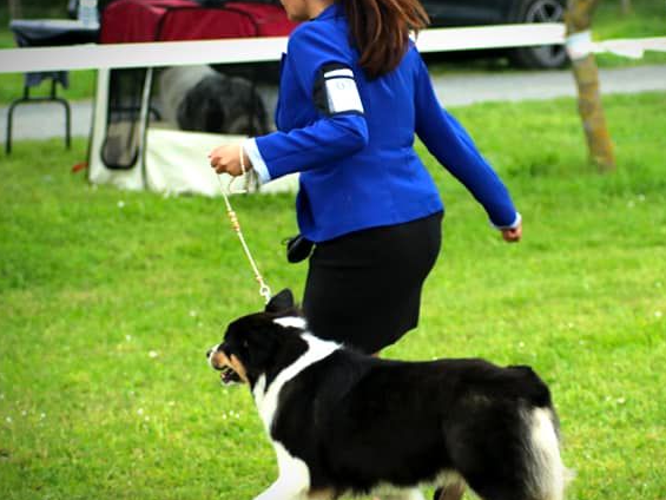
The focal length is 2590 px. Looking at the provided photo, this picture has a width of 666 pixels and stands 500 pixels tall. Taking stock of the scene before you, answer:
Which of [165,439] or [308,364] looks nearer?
[308,364]

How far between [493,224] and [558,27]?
10888 mm

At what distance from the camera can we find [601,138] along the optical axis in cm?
2050

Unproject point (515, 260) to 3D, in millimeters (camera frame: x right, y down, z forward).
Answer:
(1179, 65, 16676)

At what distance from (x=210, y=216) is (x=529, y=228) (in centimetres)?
230

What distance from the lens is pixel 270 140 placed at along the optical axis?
7627 mm

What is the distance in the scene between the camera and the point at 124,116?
19.9 metres

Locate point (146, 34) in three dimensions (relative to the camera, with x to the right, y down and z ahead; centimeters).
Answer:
(-136, -157, 1899)

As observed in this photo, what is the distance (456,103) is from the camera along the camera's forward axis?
88.9ft

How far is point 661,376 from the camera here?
1215 cm

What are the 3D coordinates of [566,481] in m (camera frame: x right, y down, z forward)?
(0.69, 0.69, 7.64)

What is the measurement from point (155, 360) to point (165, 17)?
20.5ft

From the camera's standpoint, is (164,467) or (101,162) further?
(101,162)

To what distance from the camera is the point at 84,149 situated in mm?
23031

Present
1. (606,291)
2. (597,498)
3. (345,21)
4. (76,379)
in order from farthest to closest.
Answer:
(606,291) > (76,379) > (597,498) > (345,21)

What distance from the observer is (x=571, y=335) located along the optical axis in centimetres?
1339

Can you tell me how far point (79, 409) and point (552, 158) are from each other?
9.64m

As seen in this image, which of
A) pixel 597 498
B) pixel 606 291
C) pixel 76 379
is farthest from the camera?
pixel 606 291

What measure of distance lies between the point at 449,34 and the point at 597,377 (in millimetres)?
5645

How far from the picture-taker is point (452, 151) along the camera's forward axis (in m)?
8.71

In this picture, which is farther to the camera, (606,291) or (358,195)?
(606,291)

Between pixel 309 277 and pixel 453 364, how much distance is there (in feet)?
3.25

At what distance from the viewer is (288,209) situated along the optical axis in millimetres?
18941
